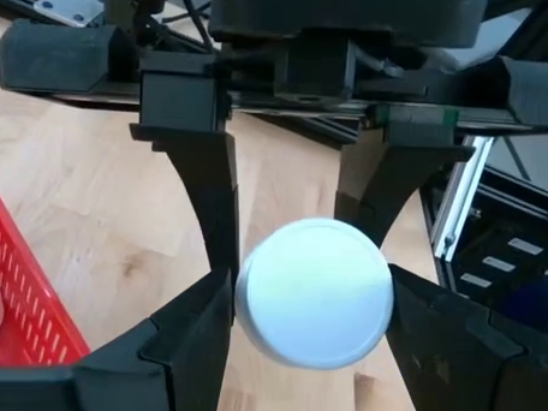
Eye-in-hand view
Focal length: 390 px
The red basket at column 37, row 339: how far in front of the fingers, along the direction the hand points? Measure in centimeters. 6.3 cm.
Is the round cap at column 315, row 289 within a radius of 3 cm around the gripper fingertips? Yes.
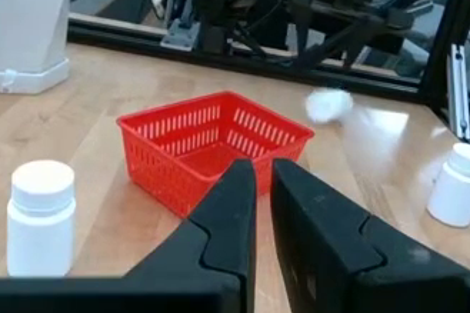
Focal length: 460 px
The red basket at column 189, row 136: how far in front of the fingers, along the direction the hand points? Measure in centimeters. 32.8 cm.
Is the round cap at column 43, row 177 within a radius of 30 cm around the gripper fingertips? Yes.
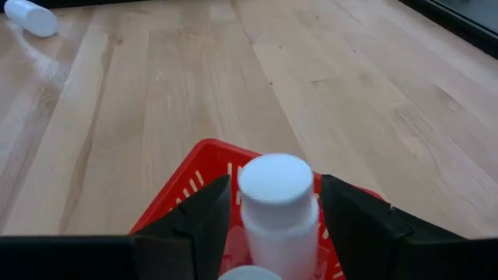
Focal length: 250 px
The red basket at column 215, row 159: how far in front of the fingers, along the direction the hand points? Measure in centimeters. 5.3 cm.
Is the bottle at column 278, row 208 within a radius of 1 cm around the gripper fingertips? No.
